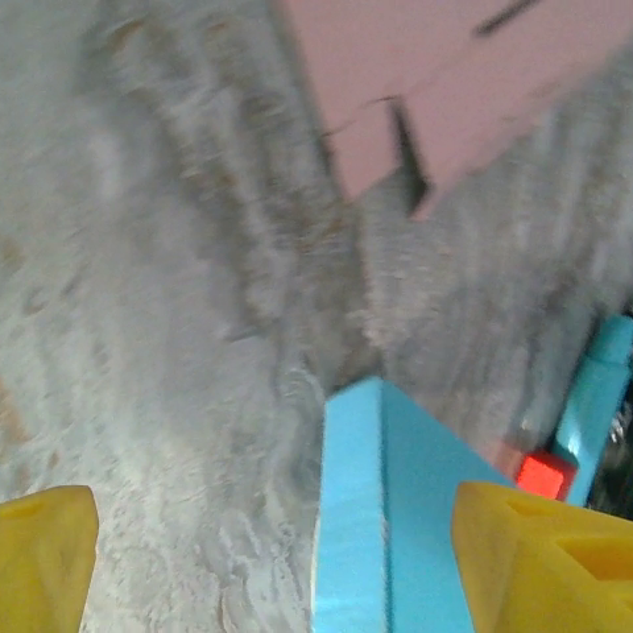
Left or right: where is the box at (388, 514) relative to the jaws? Right, as far as I can tell.
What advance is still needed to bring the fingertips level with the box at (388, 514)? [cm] 5.0 centimeters along the approach axis.
